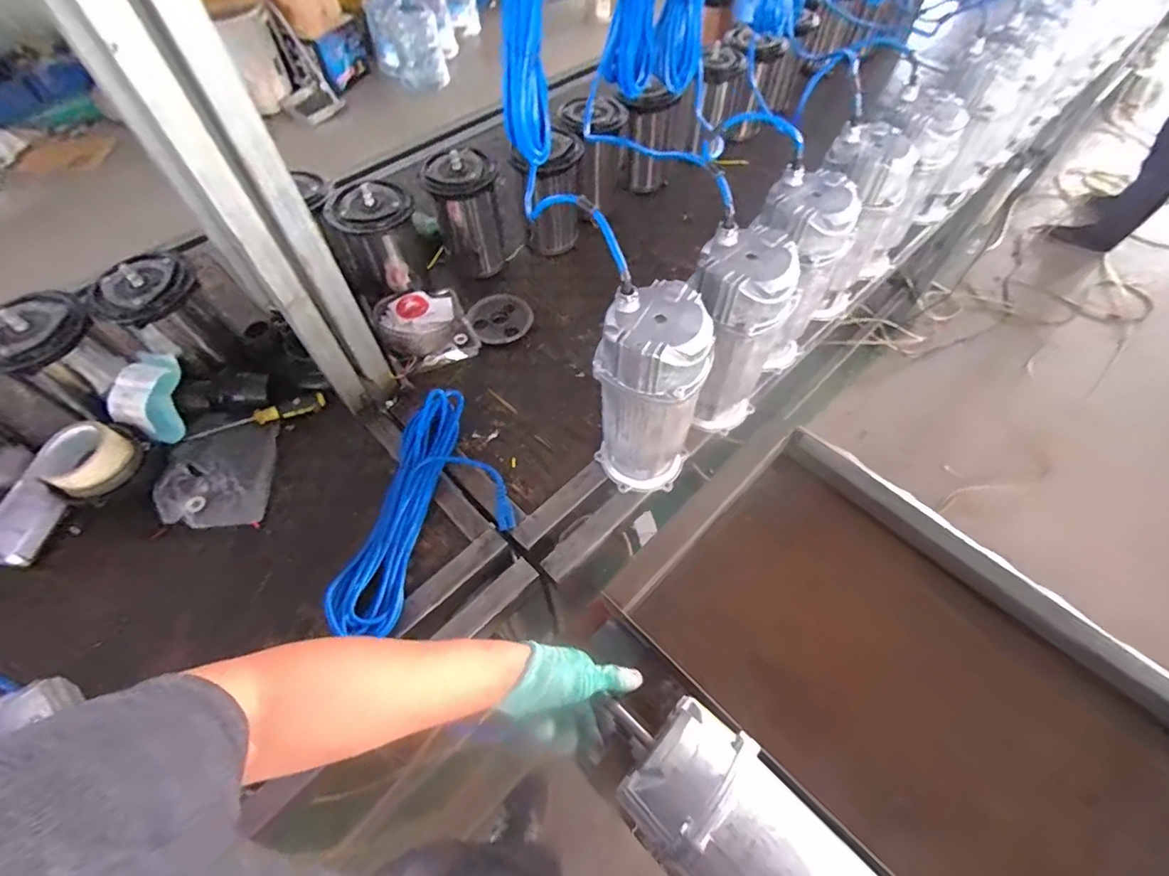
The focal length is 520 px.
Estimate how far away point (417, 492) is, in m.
0.70
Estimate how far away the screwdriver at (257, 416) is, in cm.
83.7
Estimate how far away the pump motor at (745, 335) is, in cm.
74.3
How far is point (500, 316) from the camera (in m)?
0.97
